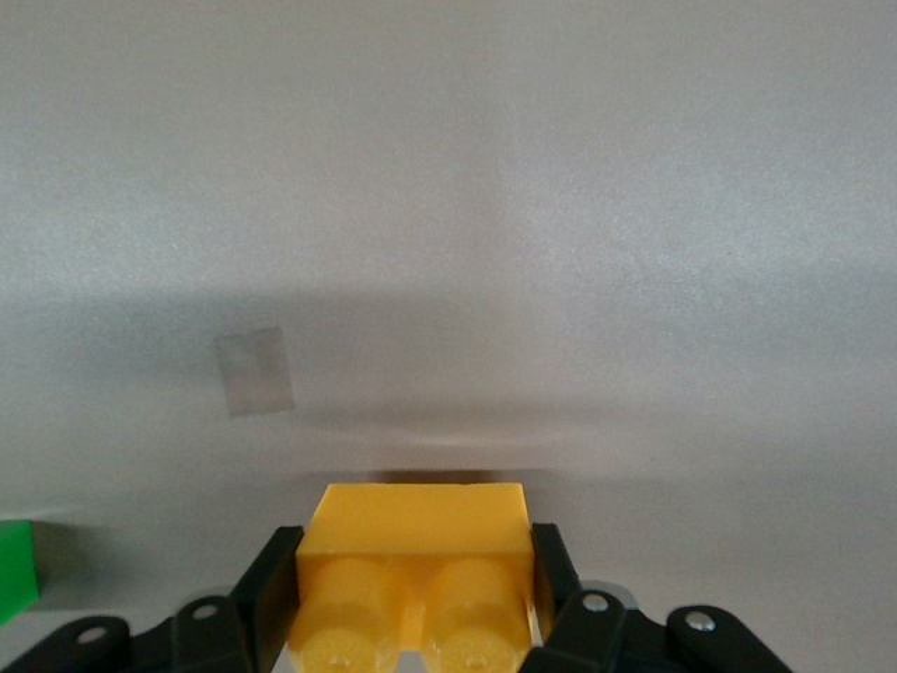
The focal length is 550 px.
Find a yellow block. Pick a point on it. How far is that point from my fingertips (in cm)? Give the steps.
Where the fingertips would meet: pixel (418, 548), depth ≈ 16.4 cm
Yellow block: pixel (416, 560), depth ≈ 13.8 cm
Ahead = object depth - fingertip depth = 13.8 - 16.4 = -2.6 cm
Right of the fingertips ≈ 0.1 cm
Down from the fingertips ≈ -0.7 cm
Straight-line distance = sqrt(ahead^2 + right^2 + down^2) = sqrt((-2.6)^2 + 0.1^2 + (-0.7)^2) = 2.7 cm
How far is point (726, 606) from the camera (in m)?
0.20
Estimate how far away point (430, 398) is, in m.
0.19
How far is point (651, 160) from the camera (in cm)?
18.0
